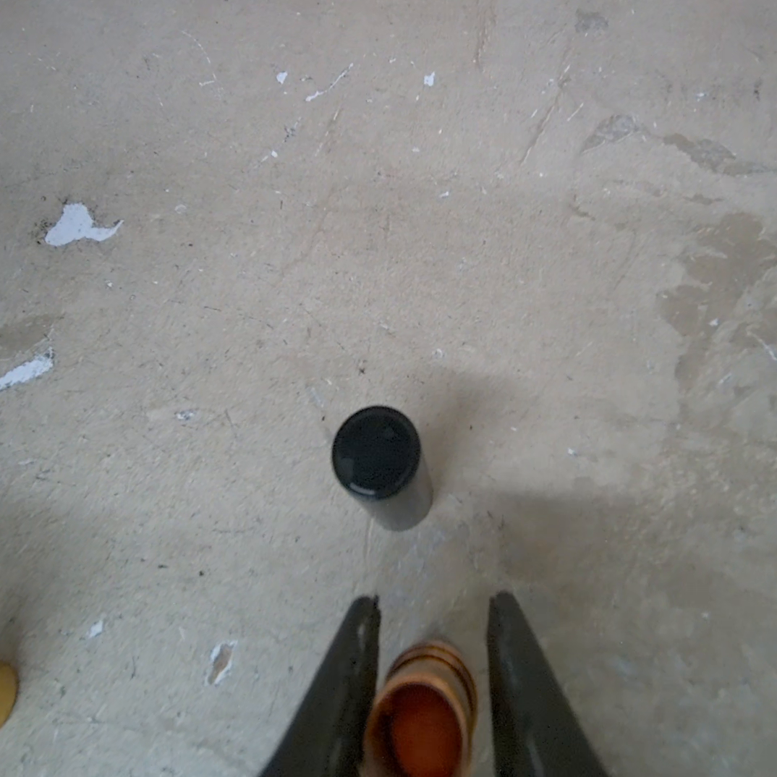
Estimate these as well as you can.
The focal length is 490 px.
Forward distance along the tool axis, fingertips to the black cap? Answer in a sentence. For the fingertips to be even with the black cap, the arm must advance 2.2 cm.
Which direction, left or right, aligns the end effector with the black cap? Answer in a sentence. The black cap lies to the gripper's left.
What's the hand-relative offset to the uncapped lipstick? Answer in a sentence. The fingertips will meet the uncapped lipstick after a gripper-frame move of 0.2 cm left, 0.3 cm down and 1.4 cm back.
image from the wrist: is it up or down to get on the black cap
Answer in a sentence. In the gripper's camera frame, the direction toward the black cap is up.
